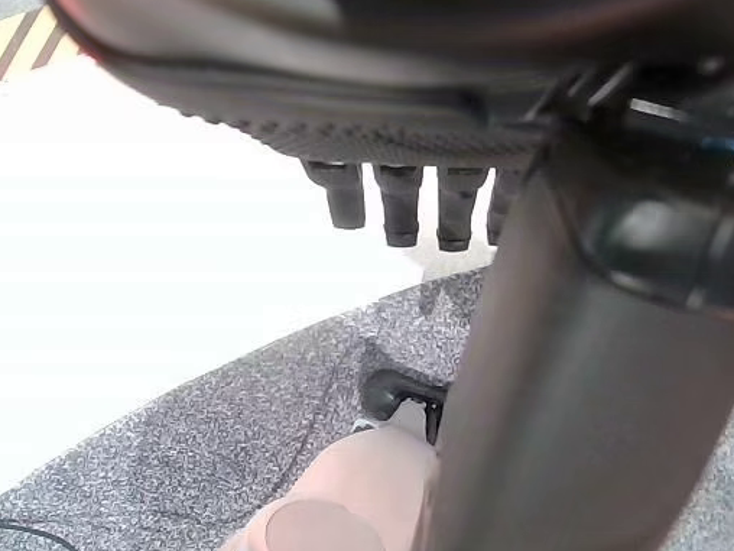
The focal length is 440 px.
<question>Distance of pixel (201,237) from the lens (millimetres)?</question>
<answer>about 566 millimetres</answer>
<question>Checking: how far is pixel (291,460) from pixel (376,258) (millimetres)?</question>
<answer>about 259 millimetres</answer>
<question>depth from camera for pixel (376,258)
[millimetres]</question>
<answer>about 543 millimetres</answer>
